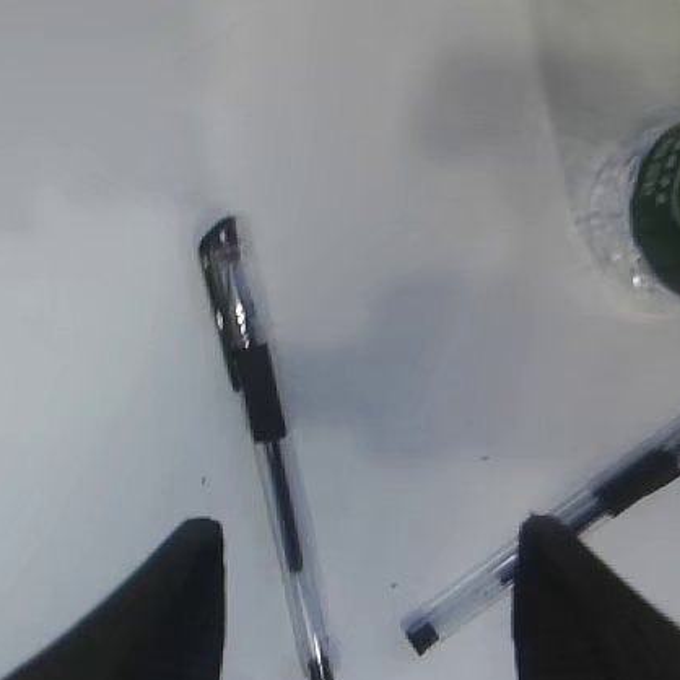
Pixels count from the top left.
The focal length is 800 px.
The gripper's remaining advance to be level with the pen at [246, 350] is 12.2 centimetres.
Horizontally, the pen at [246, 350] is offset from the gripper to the left.
